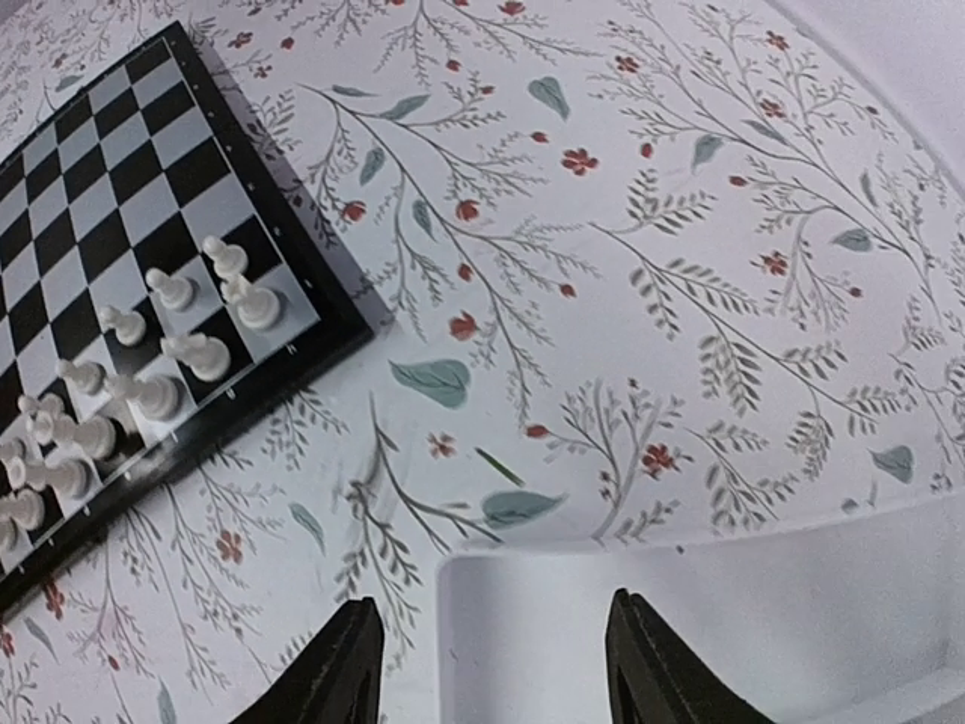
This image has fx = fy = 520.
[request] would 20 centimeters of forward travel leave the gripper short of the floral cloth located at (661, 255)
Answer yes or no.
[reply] no
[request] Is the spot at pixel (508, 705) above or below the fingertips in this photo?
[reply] below
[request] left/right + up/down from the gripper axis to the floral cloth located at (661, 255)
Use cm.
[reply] right 7.9; up 3.5
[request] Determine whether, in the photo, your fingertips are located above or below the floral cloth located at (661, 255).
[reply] below
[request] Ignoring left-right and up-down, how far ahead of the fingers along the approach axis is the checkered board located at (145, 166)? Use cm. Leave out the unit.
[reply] 18.2
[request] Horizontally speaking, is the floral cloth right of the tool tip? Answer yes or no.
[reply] yes
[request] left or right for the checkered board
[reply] left
